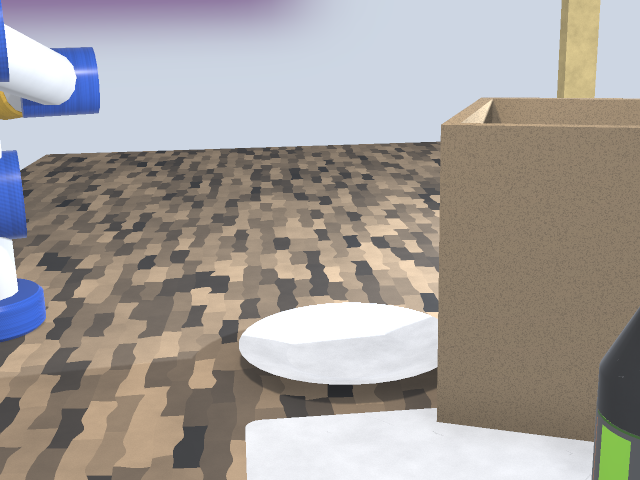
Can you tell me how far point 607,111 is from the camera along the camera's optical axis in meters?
0.70

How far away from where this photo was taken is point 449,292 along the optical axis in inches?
23.18

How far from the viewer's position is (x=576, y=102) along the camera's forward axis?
709 mm

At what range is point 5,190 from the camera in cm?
77.5

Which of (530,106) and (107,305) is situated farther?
(107,305)

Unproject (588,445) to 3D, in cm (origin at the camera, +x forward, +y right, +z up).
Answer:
(57.8, 18.7, -14.3)

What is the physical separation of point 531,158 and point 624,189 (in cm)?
6.2

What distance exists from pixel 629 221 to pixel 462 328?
0.444ft

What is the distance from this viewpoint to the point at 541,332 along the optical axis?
0.57m

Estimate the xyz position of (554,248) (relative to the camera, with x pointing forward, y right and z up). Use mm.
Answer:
(558, 157, -6)

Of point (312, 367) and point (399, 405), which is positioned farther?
point (312, 367)

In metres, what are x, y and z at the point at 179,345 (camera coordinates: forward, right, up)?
(0.777, -0.131, -0.098)

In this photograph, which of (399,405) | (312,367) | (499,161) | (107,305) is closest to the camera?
(499,161)

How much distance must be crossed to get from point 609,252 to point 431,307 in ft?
1.08

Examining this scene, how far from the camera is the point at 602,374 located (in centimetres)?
37.9

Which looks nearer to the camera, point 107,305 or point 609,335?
point 609,335

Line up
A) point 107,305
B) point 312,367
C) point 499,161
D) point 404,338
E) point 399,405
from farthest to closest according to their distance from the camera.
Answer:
point 107,305, point 404,338, point 312,367, point 399,405, point 499,161

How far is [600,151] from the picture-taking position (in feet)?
1.75

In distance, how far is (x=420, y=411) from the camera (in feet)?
2.08

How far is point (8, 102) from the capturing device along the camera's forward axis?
109.2 centimetres

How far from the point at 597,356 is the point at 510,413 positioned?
7.5cm
